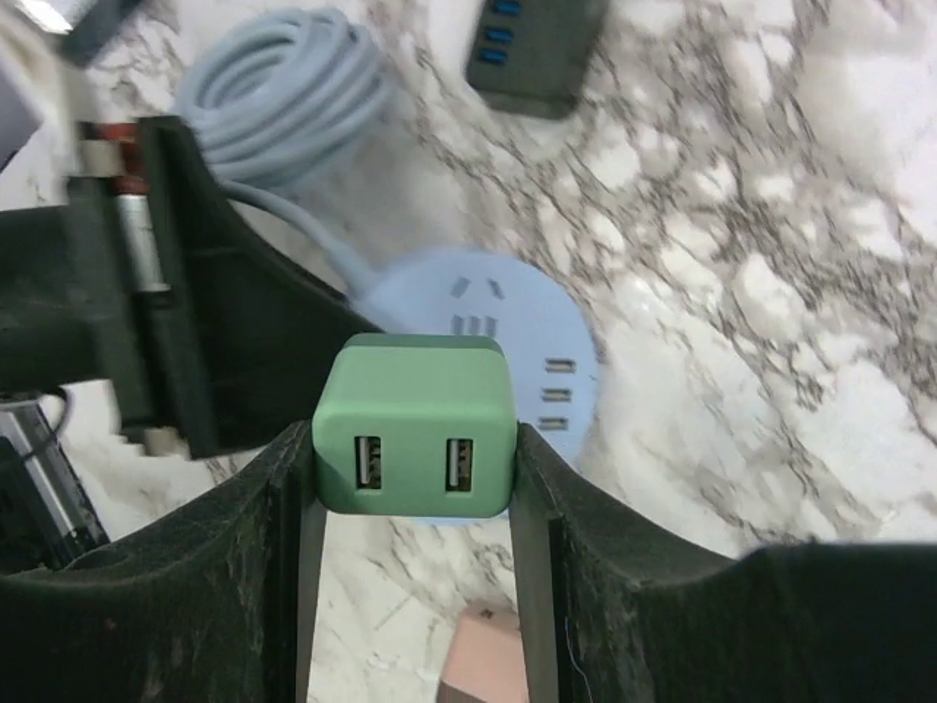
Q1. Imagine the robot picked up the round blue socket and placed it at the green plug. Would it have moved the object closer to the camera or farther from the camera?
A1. Closer

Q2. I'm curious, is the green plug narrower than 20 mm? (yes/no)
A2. No

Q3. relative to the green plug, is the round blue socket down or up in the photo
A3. Up

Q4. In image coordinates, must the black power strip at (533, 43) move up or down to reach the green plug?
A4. Down

